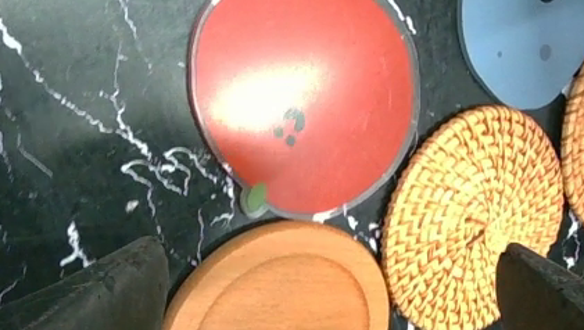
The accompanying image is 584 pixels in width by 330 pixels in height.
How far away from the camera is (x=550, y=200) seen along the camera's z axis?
0.856 ft

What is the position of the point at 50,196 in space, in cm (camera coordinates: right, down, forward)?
(-6.7, 0.9, 17.2)

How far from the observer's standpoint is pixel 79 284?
0.11 metres

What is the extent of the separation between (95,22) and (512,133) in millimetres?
164

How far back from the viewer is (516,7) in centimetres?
23.4

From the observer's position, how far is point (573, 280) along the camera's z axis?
11.0cm

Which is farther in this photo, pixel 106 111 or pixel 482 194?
pixel 482 194

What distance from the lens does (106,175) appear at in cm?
17.8

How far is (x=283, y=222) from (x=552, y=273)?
0.10m

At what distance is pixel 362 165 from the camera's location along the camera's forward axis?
0.22 metres

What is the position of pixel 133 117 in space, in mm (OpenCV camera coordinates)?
(-45, -14, 178)

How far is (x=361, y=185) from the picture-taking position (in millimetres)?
217

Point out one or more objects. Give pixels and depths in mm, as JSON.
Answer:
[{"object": "red coaster", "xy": [303, 88], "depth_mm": 199}]

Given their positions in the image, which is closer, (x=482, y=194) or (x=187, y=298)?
(x=187, y=298)

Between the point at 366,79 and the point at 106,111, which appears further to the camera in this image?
the point at 366,79

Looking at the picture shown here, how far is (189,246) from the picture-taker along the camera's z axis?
19.4 centimetres

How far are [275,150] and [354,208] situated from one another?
1.62 inches

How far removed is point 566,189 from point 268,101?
6.13 inches
